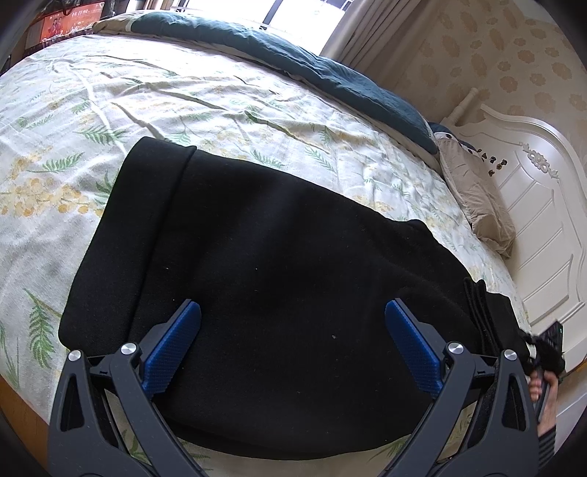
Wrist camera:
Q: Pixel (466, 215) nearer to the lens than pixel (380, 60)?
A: Yes
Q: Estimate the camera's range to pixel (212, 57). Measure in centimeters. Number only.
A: 42.4
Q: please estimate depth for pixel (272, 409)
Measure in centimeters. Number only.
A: 8.3
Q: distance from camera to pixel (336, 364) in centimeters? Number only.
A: 10.7
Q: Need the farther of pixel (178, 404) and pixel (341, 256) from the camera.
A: pixel (341, 256)
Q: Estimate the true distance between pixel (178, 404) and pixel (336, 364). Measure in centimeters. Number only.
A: 8.2
